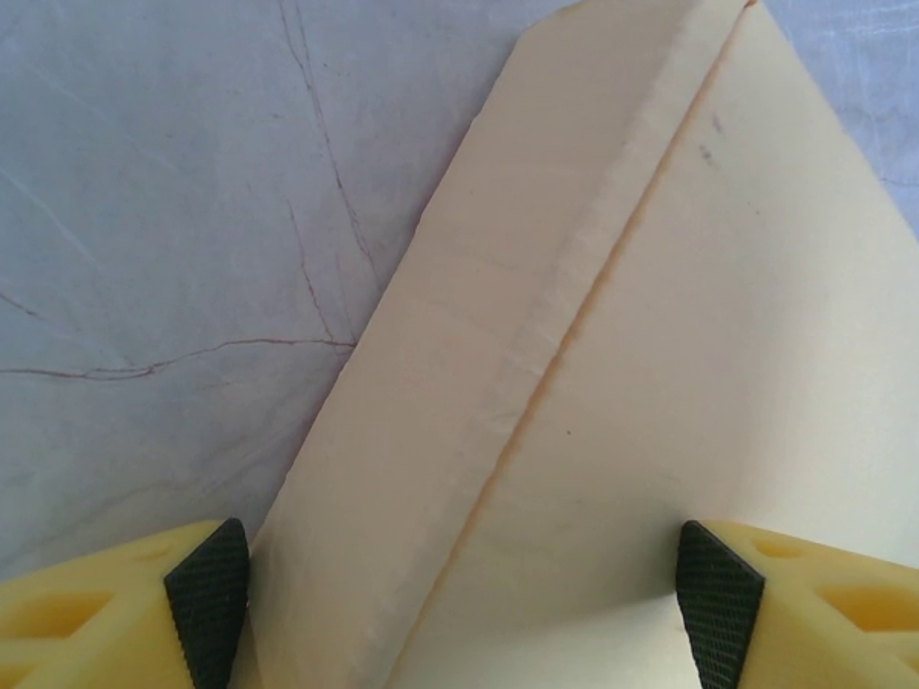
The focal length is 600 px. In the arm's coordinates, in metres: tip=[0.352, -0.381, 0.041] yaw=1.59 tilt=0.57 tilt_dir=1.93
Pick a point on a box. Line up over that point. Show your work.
Box: at (647, 341)
Where the gripper would land: (460, 551)
Gap right in the picture ≈ 0.016 m
Gap up in the picture ≈ 0.036 m
Picture right, in the arm's axes = (cos(yaw), sin(yaw)) = (cos(1.59), sin(1.59)) = (-0.019, 1.000)
Picture up, in the arm's axes = (-sin(yaw), cos(yaw)) = (-1.000, -0.019)
Move = gap right · picture right + gap up · picture up = 0.016 · (-0.019, 1.000) + 0.036 · (-1.000, -0.019) = (-0.036, 0.015) m
New position = tip + move = (0.352, -0.381) + (-0.036, 0.015) = (0.316, -0.366) m
Distance to move = √((-0.036)² + 0.015²) = 0.039 m
Lined up before moving (within 0.02 m)? 0.039 ≥ 0.02, so no
